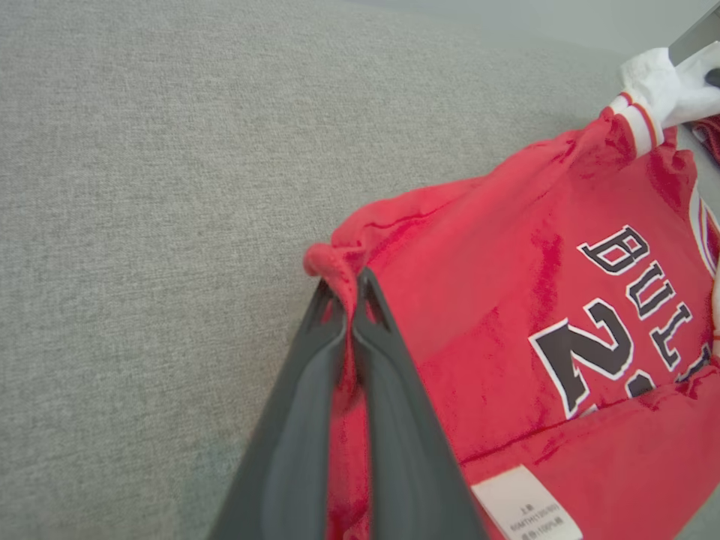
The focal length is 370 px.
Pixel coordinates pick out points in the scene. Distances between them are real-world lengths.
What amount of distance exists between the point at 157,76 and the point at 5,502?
0.646ft

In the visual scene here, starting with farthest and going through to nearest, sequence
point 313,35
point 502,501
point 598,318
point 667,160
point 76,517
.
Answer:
1. point 667,160
2. point 313,35
3. point 598,318
4. point 502,501
5. point 76,517

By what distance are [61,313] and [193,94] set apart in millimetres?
130

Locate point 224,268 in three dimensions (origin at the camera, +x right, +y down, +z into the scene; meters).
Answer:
(-0.059, -0.001, 0.156)

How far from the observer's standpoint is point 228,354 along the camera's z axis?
143 mm

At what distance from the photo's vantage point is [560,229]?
9.39 inches

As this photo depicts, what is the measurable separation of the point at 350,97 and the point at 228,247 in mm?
134

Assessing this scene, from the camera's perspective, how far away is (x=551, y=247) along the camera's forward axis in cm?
22.9

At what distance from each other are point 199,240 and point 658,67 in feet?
1.07

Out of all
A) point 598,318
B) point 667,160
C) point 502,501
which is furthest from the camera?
point 667,160

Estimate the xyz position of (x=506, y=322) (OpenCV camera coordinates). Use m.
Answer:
(0.077, 0.028, 0.197)

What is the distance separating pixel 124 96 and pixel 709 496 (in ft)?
1.28

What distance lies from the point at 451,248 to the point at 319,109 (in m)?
0.12

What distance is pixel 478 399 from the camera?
0.17m

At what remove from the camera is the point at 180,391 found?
0.436 ft

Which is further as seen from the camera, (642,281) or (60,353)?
(642,281)

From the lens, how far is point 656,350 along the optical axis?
23.7cm

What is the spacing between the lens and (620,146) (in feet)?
0.86

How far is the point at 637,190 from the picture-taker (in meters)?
0.30

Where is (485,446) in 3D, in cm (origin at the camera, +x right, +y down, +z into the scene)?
(5.6, 7.9, 16.7)

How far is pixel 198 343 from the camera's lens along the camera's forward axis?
141mm

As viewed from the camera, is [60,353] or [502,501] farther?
[502,501]

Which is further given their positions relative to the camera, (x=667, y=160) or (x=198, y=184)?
(x=667, y=160)
